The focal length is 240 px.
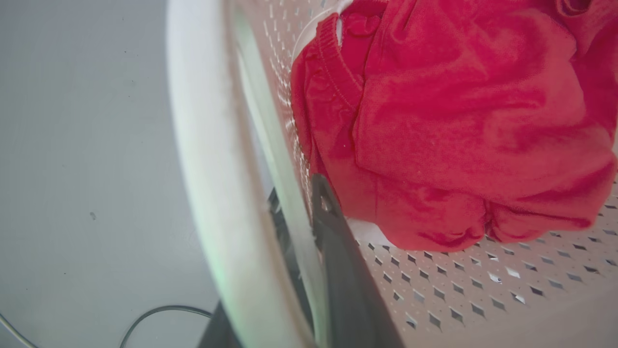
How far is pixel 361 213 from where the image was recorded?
0.690 ft

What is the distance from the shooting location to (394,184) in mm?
199

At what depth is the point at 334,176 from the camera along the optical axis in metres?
0.209

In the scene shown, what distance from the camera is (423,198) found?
0.195 m

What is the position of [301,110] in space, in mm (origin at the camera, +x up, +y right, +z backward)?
(49, -5, -208)

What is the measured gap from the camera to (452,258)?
19.8 cm

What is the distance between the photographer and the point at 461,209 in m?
0.190

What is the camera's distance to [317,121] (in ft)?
0.681

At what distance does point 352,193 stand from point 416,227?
6.1cm

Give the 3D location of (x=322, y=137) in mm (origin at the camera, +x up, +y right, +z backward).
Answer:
(26, 14, -207)

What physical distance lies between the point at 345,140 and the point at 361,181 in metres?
0.038

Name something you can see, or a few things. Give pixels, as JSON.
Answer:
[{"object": "red garment", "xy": [458, 121]}, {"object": "white handle", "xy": [207, 169]}]

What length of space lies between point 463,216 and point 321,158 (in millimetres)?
126

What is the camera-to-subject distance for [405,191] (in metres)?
0.198
